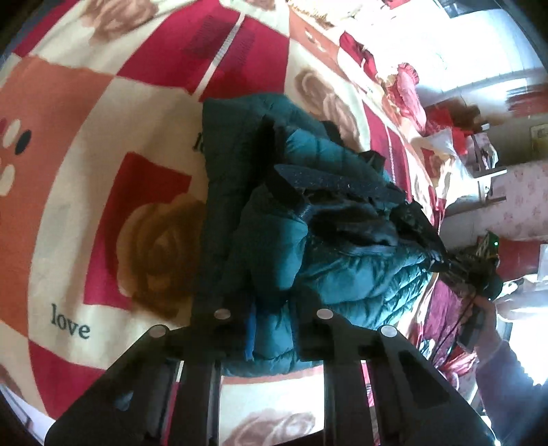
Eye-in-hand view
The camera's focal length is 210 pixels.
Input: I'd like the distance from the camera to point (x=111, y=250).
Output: 16.4 cm
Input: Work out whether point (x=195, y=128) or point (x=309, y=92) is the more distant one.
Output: point (x=309, y=92)
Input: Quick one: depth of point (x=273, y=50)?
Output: 31.4 cm
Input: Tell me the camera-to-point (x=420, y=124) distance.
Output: 75.7 cm
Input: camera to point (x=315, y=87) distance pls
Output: 36.2 cm
